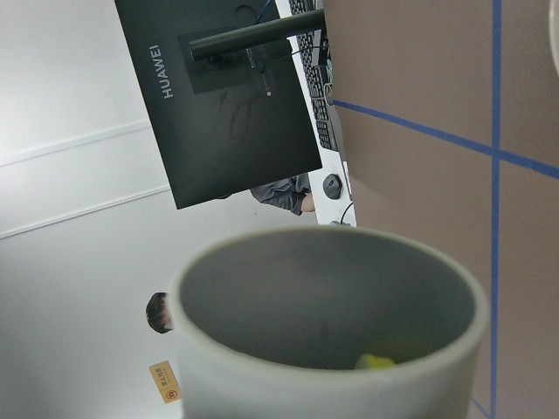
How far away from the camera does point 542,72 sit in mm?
319

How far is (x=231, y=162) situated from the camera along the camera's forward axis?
0.816m

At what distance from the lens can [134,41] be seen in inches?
31.13

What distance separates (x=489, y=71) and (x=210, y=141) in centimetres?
54.8

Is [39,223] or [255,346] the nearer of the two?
[255,346]

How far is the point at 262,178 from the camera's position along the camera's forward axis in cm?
83.1

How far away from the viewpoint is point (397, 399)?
0.084 meters

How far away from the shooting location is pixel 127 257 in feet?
9.030

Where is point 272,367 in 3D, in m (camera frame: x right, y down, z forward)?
(-0.002, 0.032, 0.080)

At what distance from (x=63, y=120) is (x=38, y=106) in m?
0.146

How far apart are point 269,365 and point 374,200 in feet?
2.214

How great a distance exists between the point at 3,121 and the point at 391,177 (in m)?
2.473

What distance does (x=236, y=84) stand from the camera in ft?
2.685

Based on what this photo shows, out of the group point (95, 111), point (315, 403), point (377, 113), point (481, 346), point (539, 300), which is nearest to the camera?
point (315, 403)

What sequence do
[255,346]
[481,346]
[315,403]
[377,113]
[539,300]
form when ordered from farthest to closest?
[377,113], [481,346], [539,300], [255,346], [315,403]

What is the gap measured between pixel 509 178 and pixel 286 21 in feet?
1.726

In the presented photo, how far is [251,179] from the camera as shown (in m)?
0.826

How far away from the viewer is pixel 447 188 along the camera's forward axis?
49.6 cm

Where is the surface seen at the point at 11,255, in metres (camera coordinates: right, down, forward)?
(-1.706, 0.300, 2.555)

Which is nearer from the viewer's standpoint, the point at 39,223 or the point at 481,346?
the point at 481,346

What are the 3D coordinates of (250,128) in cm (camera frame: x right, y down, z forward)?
(-6.2, -16.2, 82.3)

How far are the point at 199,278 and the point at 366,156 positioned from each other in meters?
0.612

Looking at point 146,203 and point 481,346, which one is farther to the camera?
point 146,203
